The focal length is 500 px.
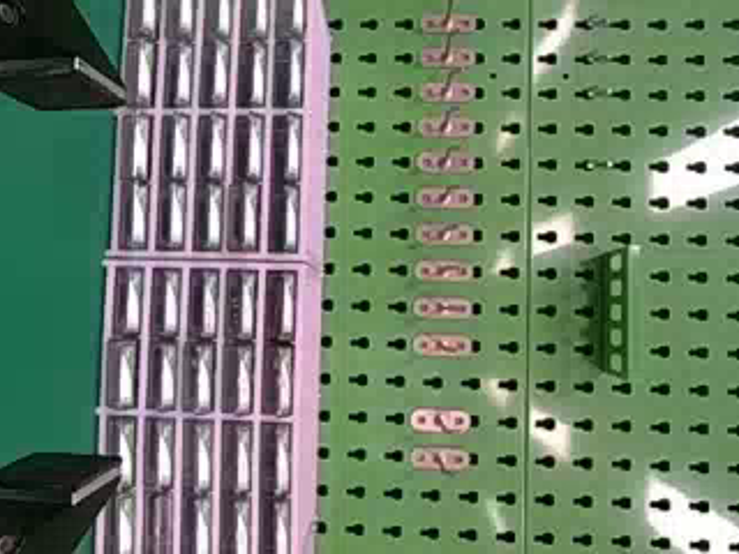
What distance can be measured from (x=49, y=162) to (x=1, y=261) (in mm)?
108

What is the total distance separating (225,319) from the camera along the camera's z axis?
526mm

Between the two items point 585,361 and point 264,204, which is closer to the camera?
point 264,204

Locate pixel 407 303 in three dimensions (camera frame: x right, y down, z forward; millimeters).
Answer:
(51, 36, 676)

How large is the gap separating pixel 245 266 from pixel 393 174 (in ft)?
0.86

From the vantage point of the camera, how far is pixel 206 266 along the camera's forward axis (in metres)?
0.53

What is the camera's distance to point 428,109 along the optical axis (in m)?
0.69

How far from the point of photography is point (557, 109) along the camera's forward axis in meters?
0.69

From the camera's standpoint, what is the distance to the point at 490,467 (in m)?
0.66

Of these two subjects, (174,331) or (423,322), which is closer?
(174,331)

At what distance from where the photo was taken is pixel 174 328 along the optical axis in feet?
1.73

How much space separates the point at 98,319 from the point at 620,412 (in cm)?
65.0

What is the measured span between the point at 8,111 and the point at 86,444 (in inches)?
13.08

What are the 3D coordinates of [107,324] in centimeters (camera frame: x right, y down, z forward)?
(-28.4, 5.1, 53.2)

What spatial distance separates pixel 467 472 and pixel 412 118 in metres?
0.48

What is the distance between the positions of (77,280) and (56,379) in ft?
0.33

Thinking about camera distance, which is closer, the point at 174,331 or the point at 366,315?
the point at 174,331

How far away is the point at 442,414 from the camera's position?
664mm

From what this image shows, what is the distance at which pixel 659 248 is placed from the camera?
670mm

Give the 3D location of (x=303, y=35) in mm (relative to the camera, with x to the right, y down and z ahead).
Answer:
(-72, -264, 543)

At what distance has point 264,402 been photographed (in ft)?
1.72
